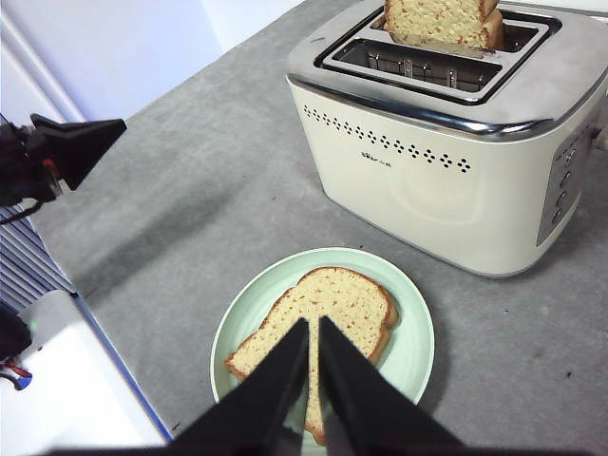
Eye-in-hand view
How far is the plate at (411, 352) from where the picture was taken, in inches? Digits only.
14.5
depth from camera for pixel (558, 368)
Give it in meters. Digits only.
0.337
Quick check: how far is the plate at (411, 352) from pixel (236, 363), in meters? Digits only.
0.156
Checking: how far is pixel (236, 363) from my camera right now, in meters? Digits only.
0.387
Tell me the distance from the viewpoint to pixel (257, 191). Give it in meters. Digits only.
0.570
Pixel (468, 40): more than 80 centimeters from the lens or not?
No.
